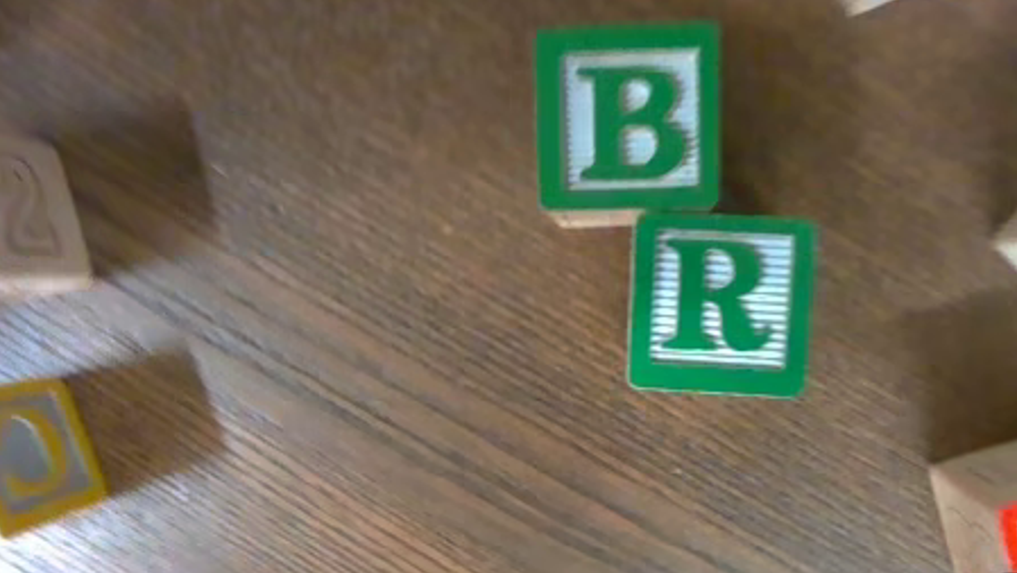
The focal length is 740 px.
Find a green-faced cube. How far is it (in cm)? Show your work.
Pixel: (626, 78)
Edges: (628, 26), (628, 223)
Size in pixels = 223 - 26 = 197 px
Actual size ~ 3.2 cm
Distance = focal length * actual size / size in pixels = 740 * 3.2 / 197 = 12.0 cm
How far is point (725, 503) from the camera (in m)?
0.159
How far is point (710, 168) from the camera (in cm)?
12.3
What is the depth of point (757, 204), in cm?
15.3
